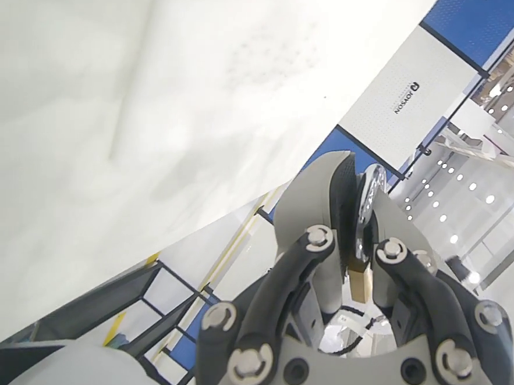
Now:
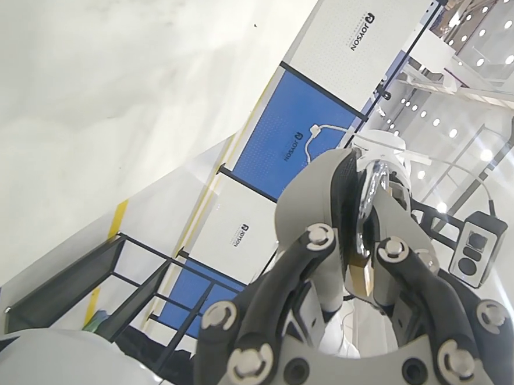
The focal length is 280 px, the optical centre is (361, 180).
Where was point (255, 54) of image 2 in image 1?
[320, 118]
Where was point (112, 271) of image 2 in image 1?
[141, 296]
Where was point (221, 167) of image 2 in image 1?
[259, 209]
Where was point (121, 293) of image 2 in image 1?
[145, 321]
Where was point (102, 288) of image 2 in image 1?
[128, 312]
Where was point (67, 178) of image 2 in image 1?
[161, 210]
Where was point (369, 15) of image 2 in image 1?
[414, 84]
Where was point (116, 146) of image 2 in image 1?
[202, 188]
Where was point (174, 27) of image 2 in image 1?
[271, 100]
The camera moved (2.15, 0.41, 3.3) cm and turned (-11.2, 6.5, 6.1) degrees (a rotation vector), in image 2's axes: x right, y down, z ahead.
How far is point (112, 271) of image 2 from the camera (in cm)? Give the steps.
Match in image 1: (141, 296)
Lens distortion: too large to triangulate
Depth ≈ 210.7 cm
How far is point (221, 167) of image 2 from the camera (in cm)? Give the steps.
Match in image 1: (259, 209)
Lens distortion: small
Without the rotation = (259, 209) rotated by (11.2, -6.5, -6.1) degrees = (223, 167)
Parallax in x = 223 − 221 = 2 px, too small to triangulate
Depth ≈ 361.7 cm
